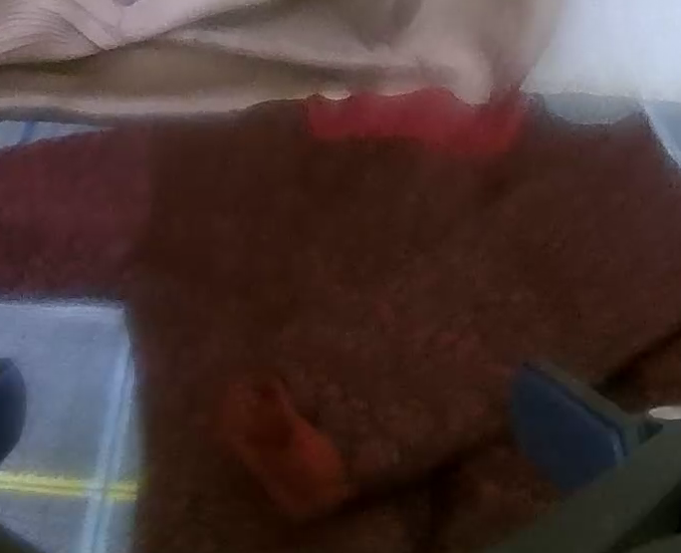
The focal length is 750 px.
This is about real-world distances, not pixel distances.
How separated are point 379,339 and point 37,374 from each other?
0.16 metres

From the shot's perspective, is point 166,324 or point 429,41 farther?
point 429,41

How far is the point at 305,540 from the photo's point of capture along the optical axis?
0.25 m

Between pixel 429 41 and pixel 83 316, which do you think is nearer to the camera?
pixel 83 316

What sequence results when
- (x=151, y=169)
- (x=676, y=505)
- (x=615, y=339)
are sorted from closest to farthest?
(x=676, y=505), (x=615, y=339), (x=151, y=169)

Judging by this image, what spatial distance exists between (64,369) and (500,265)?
219 mm

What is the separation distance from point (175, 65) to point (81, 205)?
22.1cm

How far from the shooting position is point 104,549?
259 millimetres

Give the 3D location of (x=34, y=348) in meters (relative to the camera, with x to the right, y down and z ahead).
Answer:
(-0.146, 0.037, 0.340)

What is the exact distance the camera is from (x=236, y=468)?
10.78 inches

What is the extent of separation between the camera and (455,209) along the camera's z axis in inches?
17.49

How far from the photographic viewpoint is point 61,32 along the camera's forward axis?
1.887 ft

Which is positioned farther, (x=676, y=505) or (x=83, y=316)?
(x=83, y=316)

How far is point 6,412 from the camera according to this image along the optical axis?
12.3cm

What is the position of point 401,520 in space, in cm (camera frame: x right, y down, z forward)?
(2.2, 8.7, 25.7)

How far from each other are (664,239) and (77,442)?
34.1 cm

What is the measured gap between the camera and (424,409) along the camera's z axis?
0.27 m

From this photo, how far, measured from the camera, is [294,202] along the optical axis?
445 mm

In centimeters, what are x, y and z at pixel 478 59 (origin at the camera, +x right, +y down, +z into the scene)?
(12.3, -18.7, 63.3)

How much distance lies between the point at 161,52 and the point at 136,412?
38.4 centimetres

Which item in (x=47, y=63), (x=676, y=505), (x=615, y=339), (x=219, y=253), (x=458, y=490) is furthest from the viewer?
(x=47, y=63)

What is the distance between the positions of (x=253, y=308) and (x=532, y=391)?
9.33 inches

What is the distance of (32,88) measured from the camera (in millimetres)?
554
